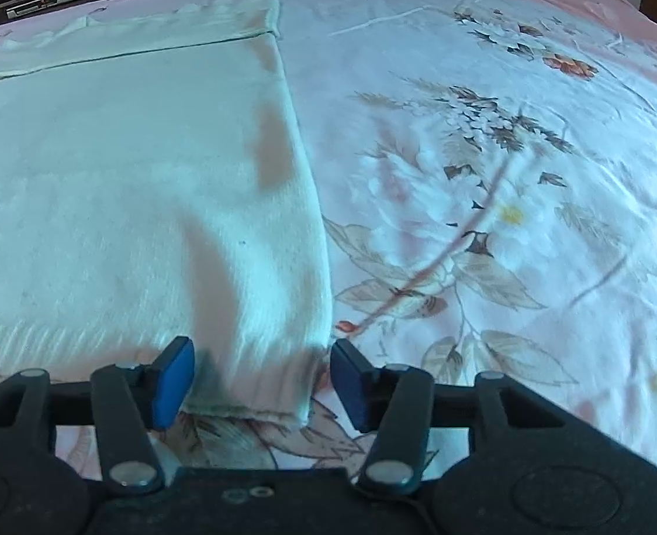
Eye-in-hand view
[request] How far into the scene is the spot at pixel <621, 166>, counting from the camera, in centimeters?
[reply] 28.8cm.
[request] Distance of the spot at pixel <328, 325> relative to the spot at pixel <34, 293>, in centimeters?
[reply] 14.1cm.
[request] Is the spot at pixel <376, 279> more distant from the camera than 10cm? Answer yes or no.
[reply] Yes.
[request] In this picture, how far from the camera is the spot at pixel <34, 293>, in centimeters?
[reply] 17.5cm.
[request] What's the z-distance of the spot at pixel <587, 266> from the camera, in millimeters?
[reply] 212mm.
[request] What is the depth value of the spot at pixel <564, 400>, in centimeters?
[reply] 15.8cm.
